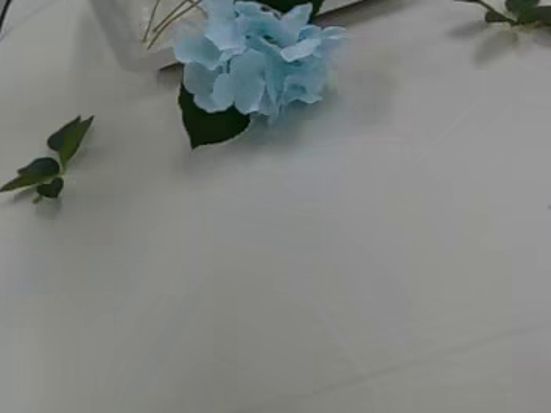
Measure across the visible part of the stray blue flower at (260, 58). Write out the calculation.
Physical size ≈ 14.1 cm
Edges: (186, 37), (328, 78)
Size in pixels = sqrt((328 - 186)^2 + (78 - 37)^2) = 148 px
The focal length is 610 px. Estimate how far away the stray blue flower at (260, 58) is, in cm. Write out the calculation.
Distance from the camera = focal length * physical size / size in pixels = 610 * 14.1 / 148 = 58.1 cm
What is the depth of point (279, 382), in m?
0.41
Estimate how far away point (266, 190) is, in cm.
53.8
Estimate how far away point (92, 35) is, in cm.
82.5
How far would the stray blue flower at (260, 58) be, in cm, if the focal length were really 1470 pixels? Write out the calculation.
Distance from the camera = focal length * physical size / size in pixels = 1470 * 14.1 / 148 = 140.0 cm
